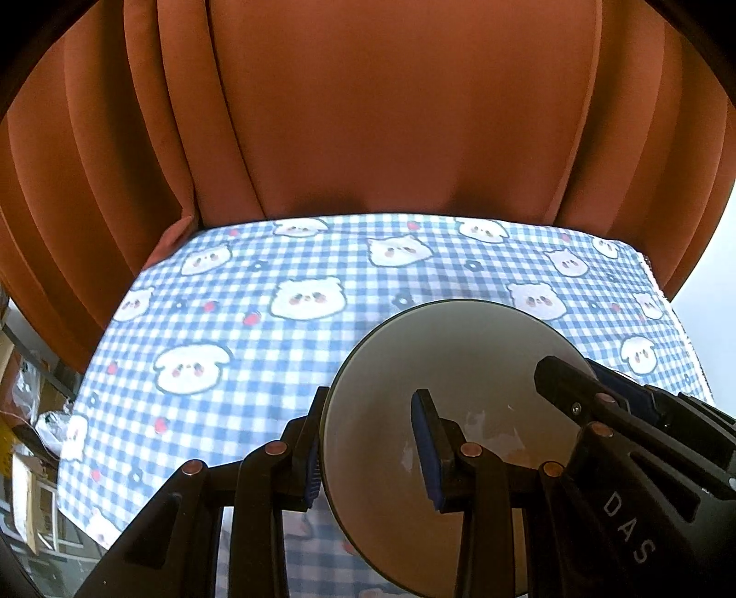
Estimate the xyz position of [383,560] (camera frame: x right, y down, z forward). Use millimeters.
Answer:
(4, 77, 67)

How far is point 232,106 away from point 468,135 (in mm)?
389

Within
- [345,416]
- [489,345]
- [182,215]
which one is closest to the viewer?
[345,416]

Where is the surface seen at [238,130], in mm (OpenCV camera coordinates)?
(-217, -315, 349)

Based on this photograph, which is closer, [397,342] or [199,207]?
[397,342]

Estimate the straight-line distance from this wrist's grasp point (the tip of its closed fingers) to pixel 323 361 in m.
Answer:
0.19

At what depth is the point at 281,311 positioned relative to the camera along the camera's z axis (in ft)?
1.19

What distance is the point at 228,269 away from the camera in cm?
42.2

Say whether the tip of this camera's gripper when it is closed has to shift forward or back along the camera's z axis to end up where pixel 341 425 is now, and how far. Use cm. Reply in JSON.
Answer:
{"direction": "back", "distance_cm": 3.7}

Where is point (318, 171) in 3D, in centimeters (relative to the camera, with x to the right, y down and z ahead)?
(-9.0, -26.2, 44.1)

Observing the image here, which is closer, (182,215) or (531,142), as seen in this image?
(531,142)

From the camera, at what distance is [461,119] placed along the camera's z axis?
1.171 feet

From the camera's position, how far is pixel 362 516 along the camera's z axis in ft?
0.26

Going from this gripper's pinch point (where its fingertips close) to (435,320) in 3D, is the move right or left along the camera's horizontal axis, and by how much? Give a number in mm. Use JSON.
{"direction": "right", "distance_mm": 29}

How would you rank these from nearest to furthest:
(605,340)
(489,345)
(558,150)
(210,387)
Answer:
(489,345) → (210,387) → (605,340) → (558,150)

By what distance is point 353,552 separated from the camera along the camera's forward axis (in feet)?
0.61

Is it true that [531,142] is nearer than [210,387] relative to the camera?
No

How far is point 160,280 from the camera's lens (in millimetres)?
410

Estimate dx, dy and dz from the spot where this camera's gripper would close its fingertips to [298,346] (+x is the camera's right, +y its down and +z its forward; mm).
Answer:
(-85, -5, 197)

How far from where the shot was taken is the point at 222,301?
1.235 ft

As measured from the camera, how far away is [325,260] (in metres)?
0.43

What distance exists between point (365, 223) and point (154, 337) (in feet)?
1.33

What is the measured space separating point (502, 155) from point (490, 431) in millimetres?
478

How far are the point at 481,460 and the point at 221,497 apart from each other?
2.95 inches

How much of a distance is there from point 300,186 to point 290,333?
11.36 inches

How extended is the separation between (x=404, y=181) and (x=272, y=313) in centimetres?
32.4

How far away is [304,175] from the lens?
44.4 cm
